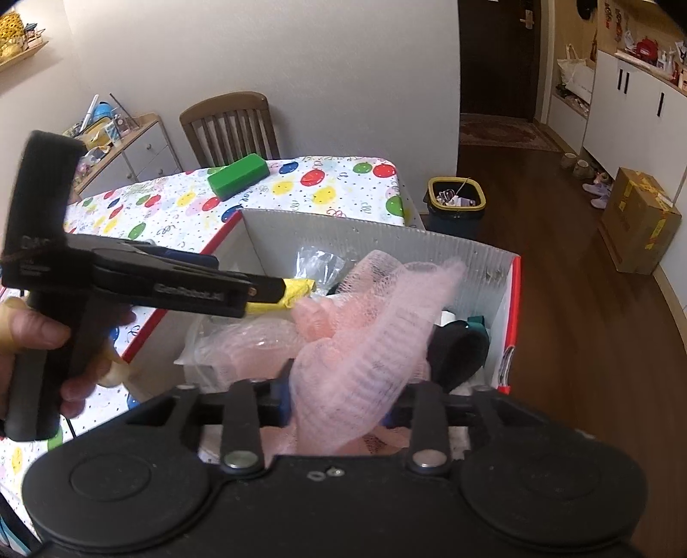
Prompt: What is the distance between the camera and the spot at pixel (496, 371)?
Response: 185 millimetres

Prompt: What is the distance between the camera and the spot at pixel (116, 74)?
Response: 913 millimetres

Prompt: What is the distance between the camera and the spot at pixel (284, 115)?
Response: 1133 millimetres

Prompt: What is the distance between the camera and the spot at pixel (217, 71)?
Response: 975 millimetres

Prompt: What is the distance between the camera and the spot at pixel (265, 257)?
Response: 360 millimetres

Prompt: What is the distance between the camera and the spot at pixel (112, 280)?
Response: 117 millimetres

